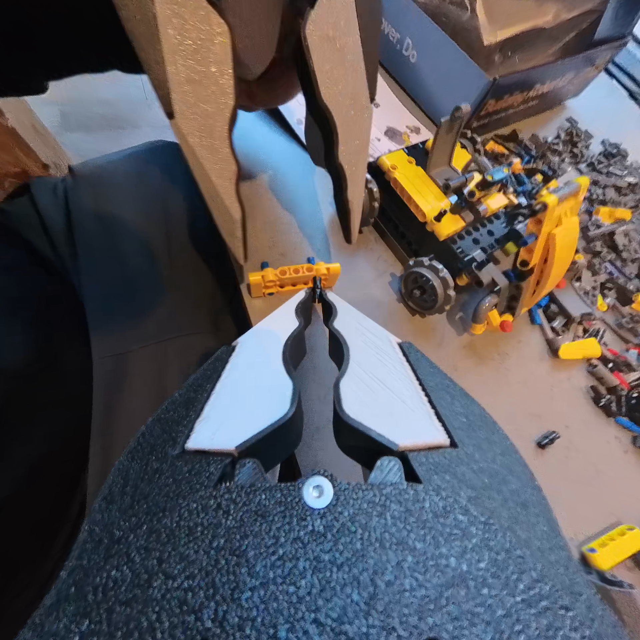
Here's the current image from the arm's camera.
the point at (308, 297)-to-point at (494, 64) depth gap: 0.101 m
camera-to-point at (572, 46) distance: 0.243 m
straight-line distance the point at (466, 123) to the point at (308, 297): 0.253 m
distance camera to the point at (601, 118): 0.339 m
true distance the point at (197, 24) to the point at (113, 132): 1.358 m
the point at (197, 24)/the point at (466, 123) farther from lens: the point at (466, 123)
viewer distance to the point at (113, 132): 1.042 m
